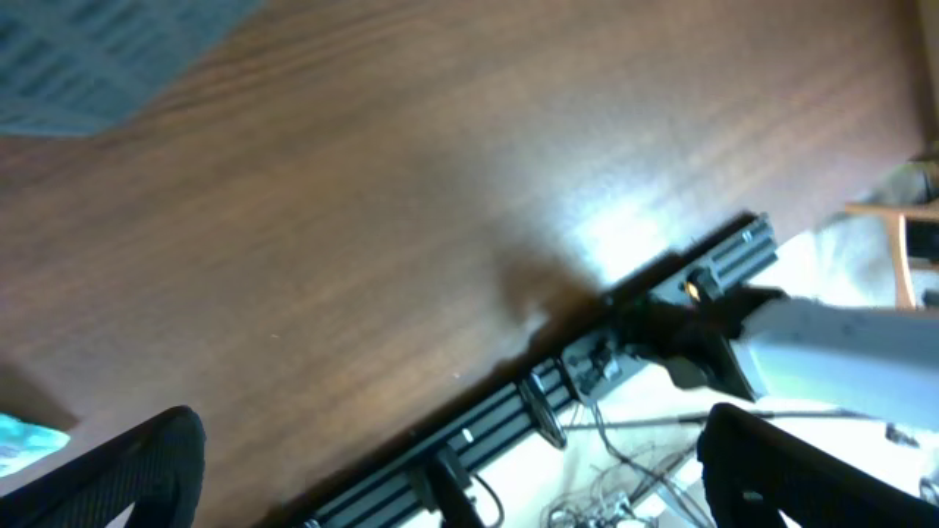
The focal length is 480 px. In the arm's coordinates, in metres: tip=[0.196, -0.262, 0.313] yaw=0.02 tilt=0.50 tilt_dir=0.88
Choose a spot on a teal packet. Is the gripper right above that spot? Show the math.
Teal packet: pixel (31, 442)
Spot straight below the gripper: (339, 273)
Error right in the image ~ -0.209 m
Error up in the image ~ -0.111 m
Image right, in the arm's axes = (cos(yaw), sin(yaw)) = (cos(0.02), sin(0.02)) = (1.000, 0.020)
Image up, in the arm's axes = (-sin(yaw), cos(yaw)) = (-0.020, 1.000)
Move = error right * image right + error up * image up = -0.209 * (1.000, 0.020) + (-0.111) * (-0.020, 1.000) = (-0.207, -0.115) m
Target = tip + move = (0.196, -0.262) + (-0.207, -0.115) = (-0.011, -0.377) m
Length of the move = sqrt((-0.207)**2 + (-0.115)**2) = 0.237 m
Lined up (within 0.02 m)? 0.237 >= 0.02, so no
